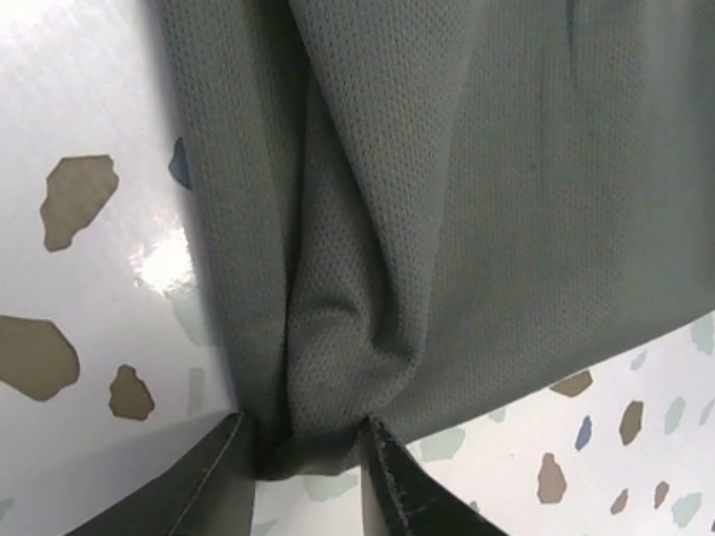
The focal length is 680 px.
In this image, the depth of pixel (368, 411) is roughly 0.150 metres.
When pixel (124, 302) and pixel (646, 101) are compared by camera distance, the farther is pixel (646, 101).
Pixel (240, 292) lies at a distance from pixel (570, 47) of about 0.102 metres.
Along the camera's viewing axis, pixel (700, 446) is 0.257 metres out.
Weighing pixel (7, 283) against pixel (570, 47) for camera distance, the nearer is pixel (7, 283).
